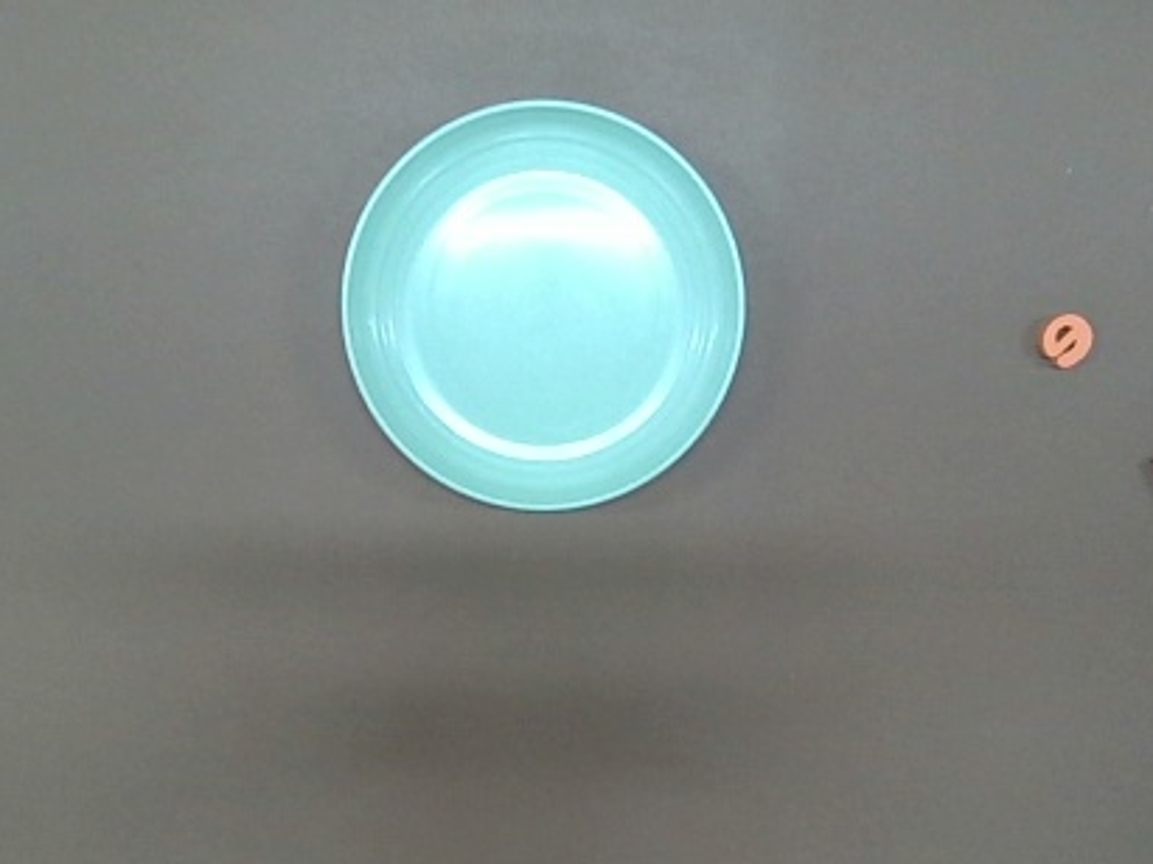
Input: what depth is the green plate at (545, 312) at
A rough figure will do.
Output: Maybe 55 cm.
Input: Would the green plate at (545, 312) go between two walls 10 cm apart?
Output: No
